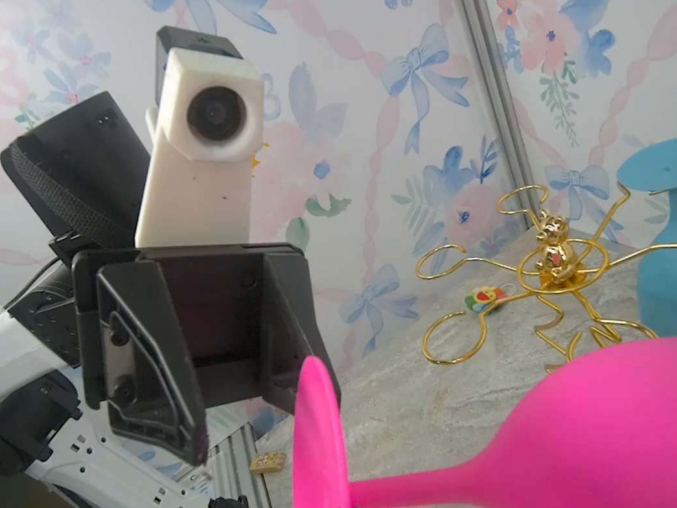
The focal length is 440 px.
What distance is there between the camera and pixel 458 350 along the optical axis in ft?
2.42

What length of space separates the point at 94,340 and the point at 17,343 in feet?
0.64

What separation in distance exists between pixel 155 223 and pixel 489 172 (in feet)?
2.72

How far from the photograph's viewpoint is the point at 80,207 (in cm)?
23.2

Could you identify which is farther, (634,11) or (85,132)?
(634,11)

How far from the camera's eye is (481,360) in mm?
696

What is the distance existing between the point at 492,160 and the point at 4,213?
0.84 meters

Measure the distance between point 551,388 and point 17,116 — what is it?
70.7 cm

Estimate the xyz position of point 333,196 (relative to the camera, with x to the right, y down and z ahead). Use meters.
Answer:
(-0.011, -0.093, 0.790)

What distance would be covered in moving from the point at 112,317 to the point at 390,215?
28.29 inches

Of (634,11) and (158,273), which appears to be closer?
(158,273)

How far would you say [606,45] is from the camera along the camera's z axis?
624 millimetres

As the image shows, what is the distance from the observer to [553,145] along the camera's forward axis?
80.3 cm

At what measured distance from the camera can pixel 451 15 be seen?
792 millimetres

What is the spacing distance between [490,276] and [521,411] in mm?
765

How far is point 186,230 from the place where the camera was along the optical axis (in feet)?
0.65

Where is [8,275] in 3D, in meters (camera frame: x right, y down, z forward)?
(-0.482, 0.031, 0.646)

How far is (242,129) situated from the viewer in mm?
179

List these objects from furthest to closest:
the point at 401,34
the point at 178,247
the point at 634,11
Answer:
the point at 401,34 → the point at 634,11 → the point at 178,247

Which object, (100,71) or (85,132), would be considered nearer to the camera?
(85,132)

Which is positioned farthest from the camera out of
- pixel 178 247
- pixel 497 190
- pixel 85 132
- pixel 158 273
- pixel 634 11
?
pixel 497 190

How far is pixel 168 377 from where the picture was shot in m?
0.13

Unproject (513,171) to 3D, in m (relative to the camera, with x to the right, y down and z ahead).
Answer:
(0.361, -0.157, 0.906)
